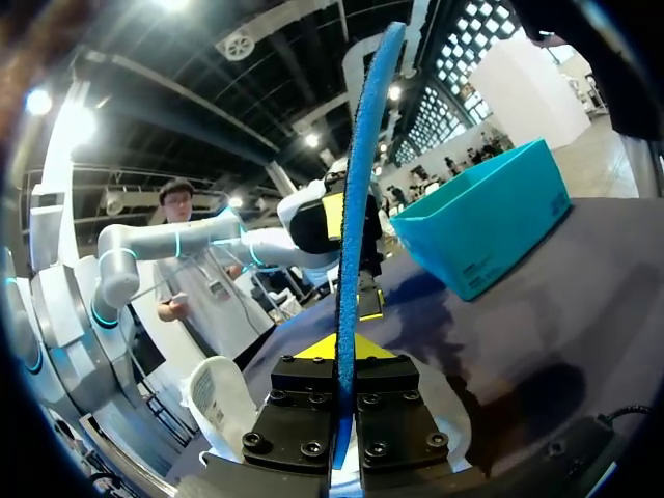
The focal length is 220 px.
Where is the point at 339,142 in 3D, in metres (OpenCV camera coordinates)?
(-0.248, -4.052, 7.146)

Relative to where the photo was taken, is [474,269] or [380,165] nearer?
[474,269]

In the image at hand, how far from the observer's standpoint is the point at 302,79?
13.751 ft

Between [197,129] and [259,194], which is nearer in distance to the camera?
[197,129]

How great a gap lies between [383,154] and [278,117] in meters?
4.006

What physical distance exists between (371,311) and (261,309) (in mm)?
999

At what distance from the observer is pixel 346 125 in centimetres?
657.3

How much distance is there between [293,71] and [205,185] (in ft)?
13.818

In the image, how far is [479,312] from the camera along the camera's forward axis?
24.0 cm

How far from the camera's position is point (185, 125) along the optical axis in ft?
10.131

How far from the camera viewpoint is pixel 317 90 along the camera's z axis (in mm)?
4845

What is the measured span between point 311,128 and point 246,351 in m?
6.914

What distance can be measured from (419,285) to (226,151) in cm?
646.7

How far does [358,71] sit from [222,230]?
6.341 metres

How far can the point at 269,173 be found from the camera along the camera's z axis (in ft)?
21.309

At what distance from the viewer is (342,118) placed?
20.611ft

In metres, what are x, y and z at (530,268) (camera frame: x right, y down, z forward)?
(0.259, 0.018, 0.226)

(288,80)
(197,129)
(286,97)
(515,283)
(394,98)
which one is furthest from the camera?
(394,98)

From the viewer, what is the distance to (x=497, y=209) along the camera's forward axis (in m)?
0.249

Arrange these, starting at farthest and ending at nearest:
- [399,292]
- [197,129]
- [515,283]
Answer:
[197,129], [399,292], [515,283]

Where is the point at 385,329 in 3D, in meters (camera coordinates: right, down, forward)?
(0.068, 0.131, 0.367)

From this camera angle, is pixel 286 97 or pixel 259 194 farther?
pixel 259 194

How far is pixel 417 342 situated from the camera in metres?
0.274
